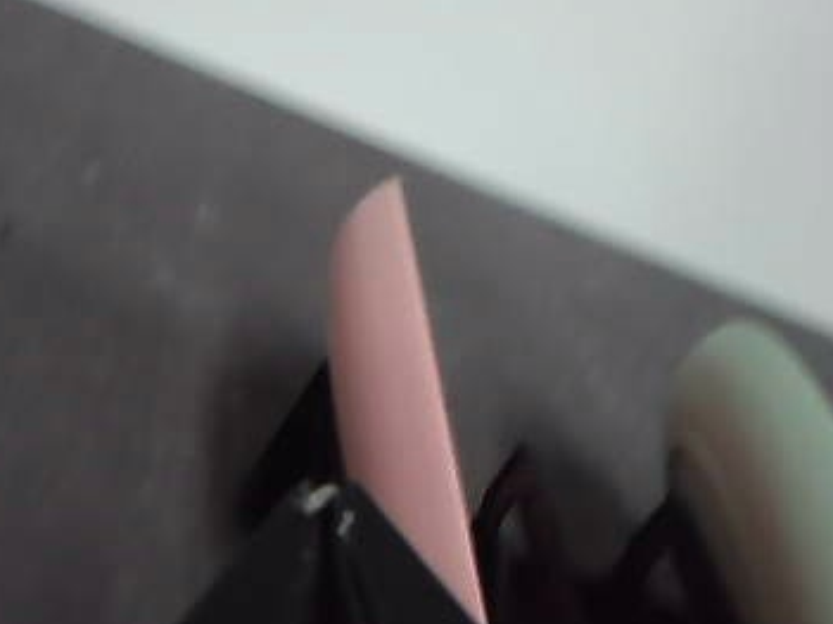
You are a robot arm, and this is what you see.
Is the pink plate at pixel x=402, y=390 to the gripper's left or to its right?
Right, that's it.

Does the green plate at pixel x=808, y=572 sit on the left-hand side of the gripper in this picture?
no

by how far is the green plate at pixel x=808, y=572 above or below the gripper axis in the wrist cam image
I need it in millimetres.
Move 124 mm down.

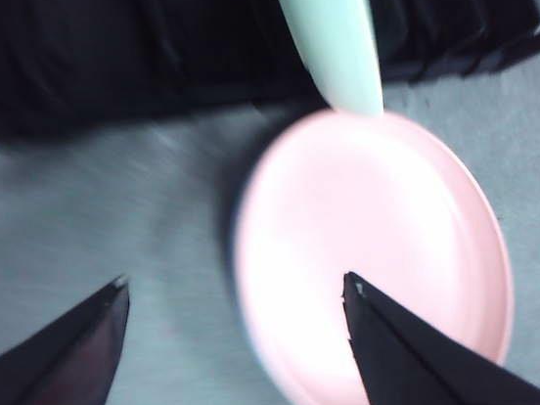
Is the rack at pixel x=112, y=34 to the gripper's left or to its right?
Left, that's it.

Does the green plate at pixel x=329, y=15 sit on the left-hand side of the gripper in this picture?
no

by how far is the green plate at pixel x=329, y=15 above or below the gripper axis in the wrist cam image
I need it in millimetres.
Move 71 mm up.

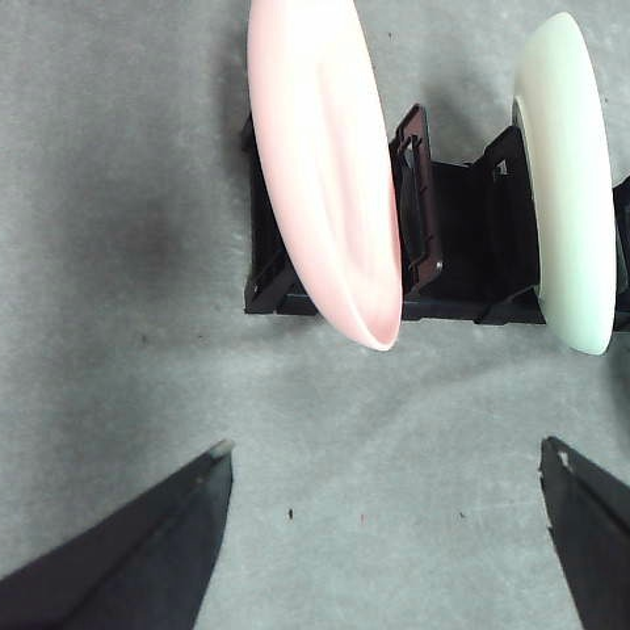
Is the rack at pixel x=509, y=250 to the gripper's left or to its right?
Right, that's it.

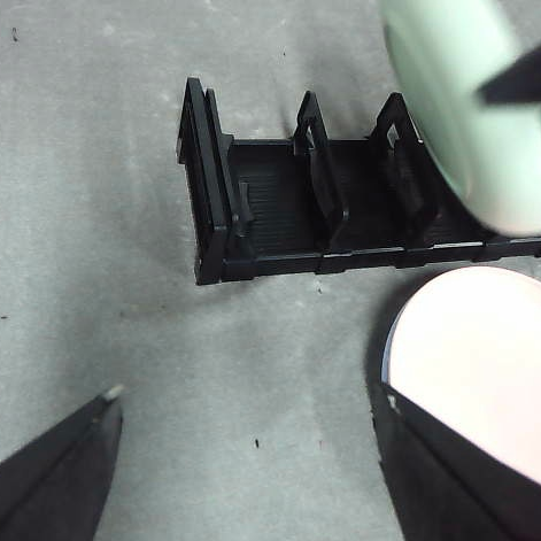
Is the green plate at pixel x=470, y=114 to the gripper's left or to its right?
Right, that's it.

